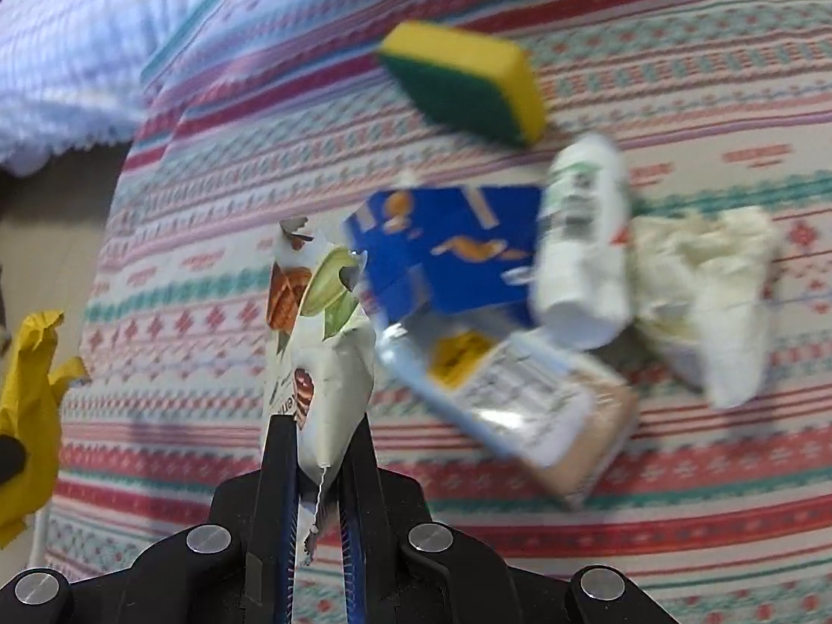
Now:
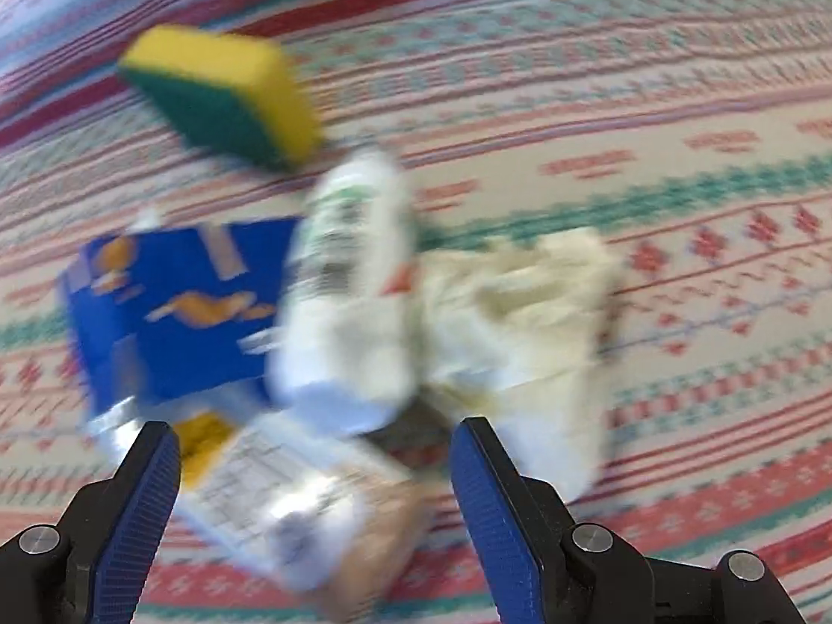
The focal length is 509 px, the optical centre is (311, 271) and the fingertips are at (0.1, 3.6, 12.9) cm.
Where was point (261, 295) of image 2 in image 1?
[512, 243]
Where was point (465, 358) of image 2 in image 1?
[666, 295]
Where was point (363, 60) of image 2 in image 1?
[577, 58]
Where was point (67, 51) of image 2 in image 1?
[315, 36]
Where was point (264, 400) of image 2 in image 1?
[519, 320]
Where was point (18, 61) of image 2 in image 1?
[266, 42]
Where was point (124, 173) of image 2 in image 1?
[373, 143]
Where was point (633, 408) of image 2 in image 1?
[787, 353]
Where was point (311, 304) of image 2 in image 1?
[562, 245]
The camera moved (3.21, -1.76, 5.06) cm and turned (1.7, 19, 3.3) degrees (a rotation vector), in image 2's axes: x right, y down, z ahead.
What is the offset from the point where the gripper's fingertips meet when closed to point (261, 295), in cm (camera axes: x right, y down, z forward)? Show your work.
Same point in image 1: (512, 243)
Lens distortion: too large to triangulate
Depth ~ 17.0 cm
Right of the camera = (x - centre x) * depth / focal length = (261 - 311) * 17.0 / 509 = -1.7 cm
Down from the camera = (y - centre y) * depth / focal length = (295 - 271) * 17.0 / 509 = 0.8 cm
Offset = (right, down, depth) - fingertips = (-1.7, 0.8, 17.0) - (0.1, 3.6, 12.9) = (-1.8, -2.8, 4.1) cm
If I closed now, would that point be between the fingertips? no
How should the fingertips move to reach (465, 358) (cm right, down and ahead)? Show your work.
Same point in image 1: (666, 295)
Lens distortion: large, but it has little effect on this depth
Without the rotation = (666, 295) rotated by (-1.7, -19, -3.3) degrees = (457, 293)
Disparity in y = 293 - 358 = -65 px
Pixels from centre = 293 - 271 = 22 px
Depth = (focal length * move down - pixels from centre * move ahead) / disparity = (509 * (-1.76) - 22 * 5.06) / (-65) = (-895.84 - 111.32) / (-65) = -1007.16 / (-65) = 15.5 cm
Right of the camera ~ 4.9 cm
Down from the camera ~ 2.7 cm
Offset = (right, down, depth) - fingertips = (4.9, 2.7, 15.5) - (0.1, 3.6, 12.9) = (4.8, -0.9, 2.6) cm
If I closed now, would that point be between the fingertips? no
